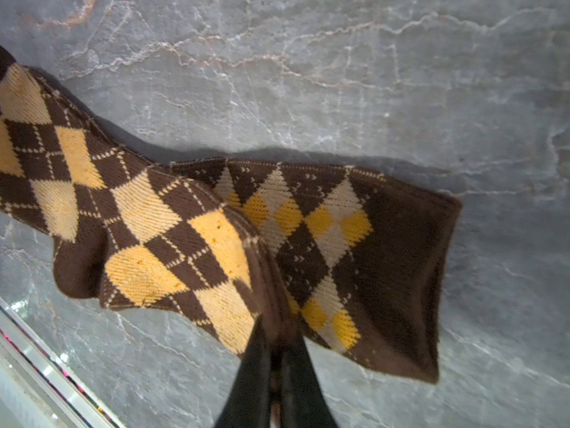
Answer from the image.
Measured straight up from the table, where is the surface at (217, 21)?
Roughly 0.0 centimetres.
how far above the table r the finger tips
Roughly 4.0 centimetres.
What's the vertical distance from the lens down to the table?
Roughly 11.6 centimetres.
